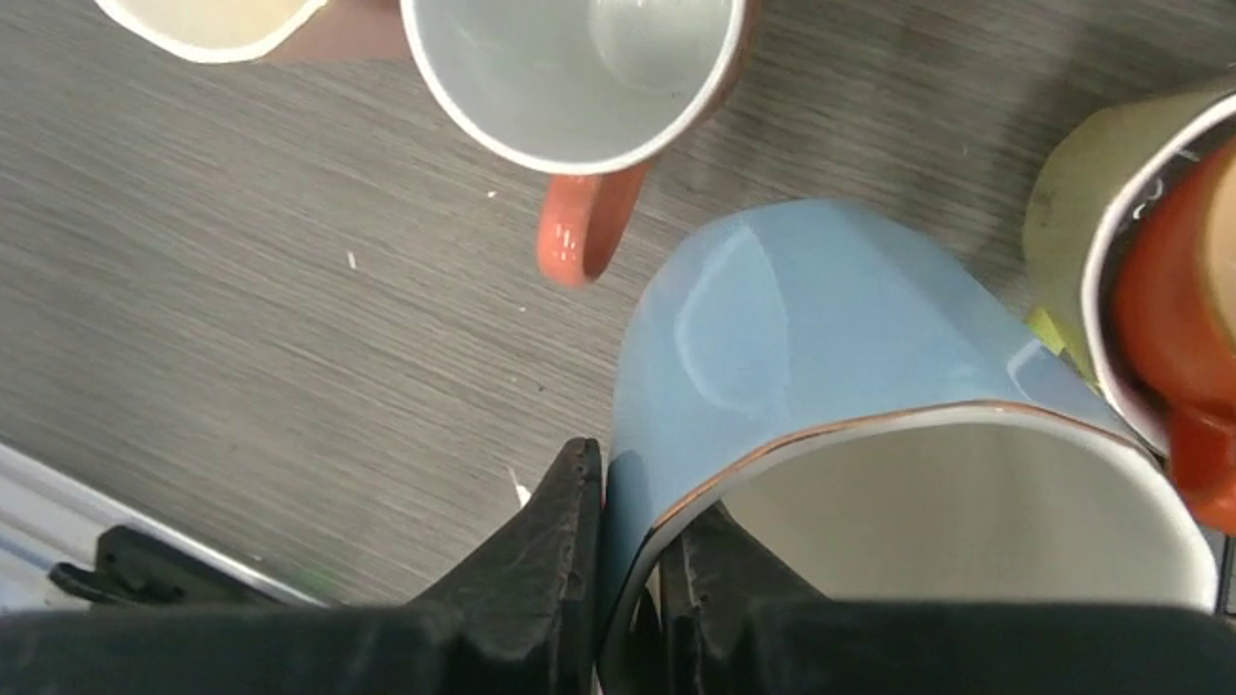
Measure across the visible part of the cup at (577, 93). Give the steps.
Actual size: about 7.0 cm
Edge pixels: (433, 93), (724, 93)
Size in pixels = 724 - 433 = 291 px
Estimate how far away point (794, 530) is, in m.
0.160
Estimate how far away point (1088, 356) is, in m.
0.173
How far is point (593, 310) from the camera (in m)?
0.317
